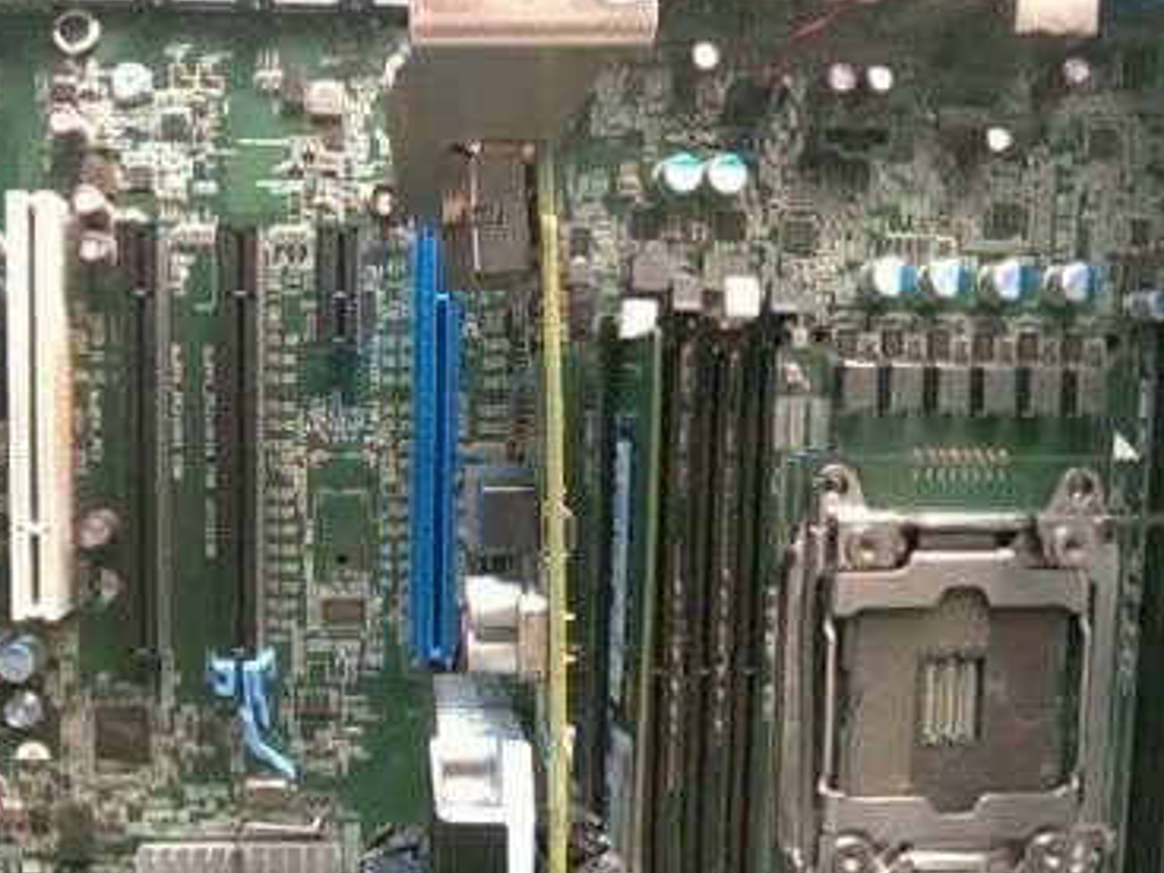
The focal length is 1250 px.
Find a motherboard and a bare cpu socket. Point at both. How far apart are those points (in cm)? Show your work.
Motherboard: pixel (308, 526), depth ~ 26.8 cm
Bare cpu socket: pixel (950, 684), depth ~ 27.6 cm
Gap across the image ~ 14.6 cm
Depth gap = 27.6 - 26.8 = 0.8 cm
Total distance = sqrt(gap across the image**2 + depth gap**2) = sqrt(14.6**2 + 0.8**2) = 14.6 cm
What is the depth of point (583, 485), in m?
0.269
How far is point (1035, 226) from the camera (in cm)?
27.0
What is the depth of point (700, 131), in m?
0.264
